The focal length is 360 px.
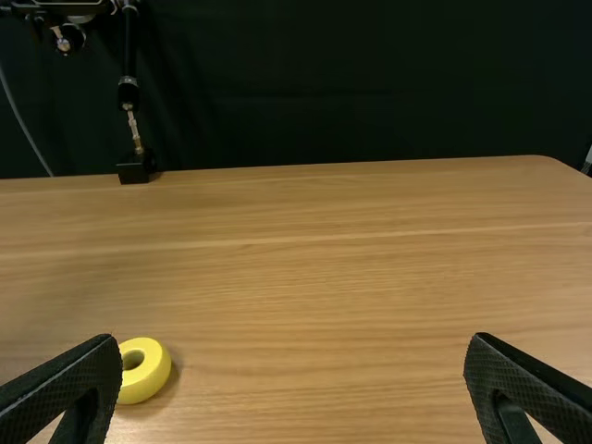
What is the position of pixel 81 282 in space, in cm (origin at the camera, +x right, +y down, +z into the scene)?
(-21.5, 6.1, 36.8)

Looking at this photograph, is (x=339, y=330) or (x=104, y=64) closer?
(x=339, y=330)

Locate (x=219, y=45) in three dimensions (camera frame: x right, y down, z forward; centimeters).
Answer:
(-12.3, -31.1, 62.4)

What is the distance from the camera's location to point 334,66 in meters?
0.643

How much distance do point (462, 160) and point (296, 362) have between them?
49.2 centimetres

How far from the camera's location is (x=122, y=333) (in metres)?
0.306

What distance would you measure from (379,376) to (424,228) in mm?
221

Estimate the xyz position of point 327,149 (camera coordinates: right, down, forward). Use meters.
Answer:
(0.076, -0.149, 0.724)

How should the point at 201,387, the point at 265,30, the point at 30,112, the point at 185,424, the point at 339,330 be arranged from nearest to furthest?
the point at 185,424, the point at 201,387, the point at 339,330, the point at 265,30, the point at 30,112

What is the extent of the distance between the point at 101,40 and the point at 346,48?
0.421m

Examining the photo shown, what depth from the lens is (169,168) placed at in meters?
0.741

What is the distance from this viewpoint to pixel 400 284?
0.348 meters

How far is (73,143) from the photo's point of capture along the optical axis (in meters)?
0.692

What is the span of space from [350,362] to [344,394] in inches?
1.10

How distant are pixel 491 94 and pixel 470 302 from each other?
520 millimetres

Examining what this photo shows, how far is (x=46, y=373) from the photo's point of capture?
0.070m

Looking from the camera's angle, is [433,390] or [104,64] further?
[104,64]

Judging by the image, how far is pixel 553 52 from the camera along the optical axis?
2.092ft

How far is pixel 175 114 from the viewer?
685 mm

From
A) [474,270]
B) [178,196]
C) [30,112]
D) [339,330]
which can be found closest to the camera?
[339,330]

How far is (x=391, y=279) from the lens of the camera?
0.354 metres

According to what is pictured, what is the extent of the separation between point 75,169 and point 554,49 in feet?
3.065

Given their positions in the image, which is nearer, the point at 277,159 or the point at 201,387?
the point at 201,387
